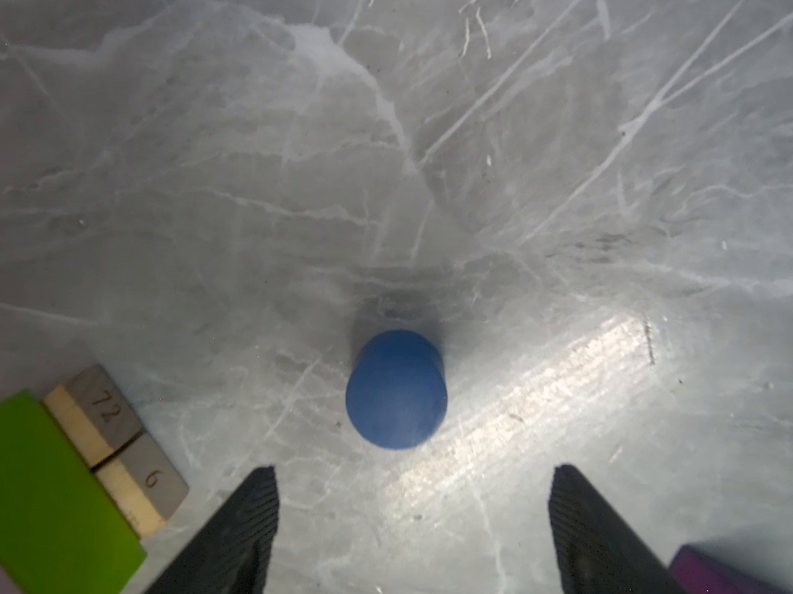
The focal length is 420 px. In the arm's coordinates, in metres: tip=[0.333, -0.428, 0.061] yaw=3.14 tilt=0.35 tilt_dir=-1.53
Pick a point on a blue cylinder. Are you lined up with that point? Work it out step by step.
Blue cylinder: pixel (394, 389)
Spot straight below the gripper: (412, 427)
Offset right in the image ≈ -0.005 m
Offset up in the image ≈ 0.011 m
Image right, in the arm's axes = (cos(yaw), sin(yaw)) = (cos(3.14), sin(3.14)) = (-1.000, 0.002)
Image up, in the arm's axes = (-sin(yaw), cos(yaw)) = (-0.002, -1.000)
Move = offset right × image right + offset up × image up = -0.005 × (-1.000, 0.002) + 0.011 × (-0.002, -1.000) = (0.005, -0.011) m
Goal = tip + move = (0.333, -0.428) + (0.005, -0.011) = (0.338, -0.439) m
Distance to move = √(0.005² + (-0.011)²) = 0.012 m
Lined up (within 0.02 m)? 0.012 < 0.02, so yes
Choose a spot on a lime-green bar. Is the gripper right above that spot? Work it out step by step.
Lime-green bar: pixel (24, 506)
Spot straight below the gripper: (412, 427)
Offset right in the image ≈ -0.100 m
Offset up in the image ≈ -0.011 m
Image right, in the arm's axes = (cos(yaw), sin(yaw)) = (cos(3.14), sin(3.14)) = (-1.000, 0.002)
Image up, in the arm's axes = (-sin(yaw), cos(yaw)) = (-0.002, -1.000)
Move = offset right × image right + offset up × image up = -0.100 × (-1.000, 0.002) + (-0.011) × (-0.002, -1.000) = (0.100, 0.011) m
Goal = tip + move = (0.333, -0.428) + (0.100, 0.011) = (0.433, -0.417) m
Distance to move = √(0.100² + 0.011²) = 0.101 m
Lined up (within 0.02 m)? 0.101 ≥ 0.02, so no
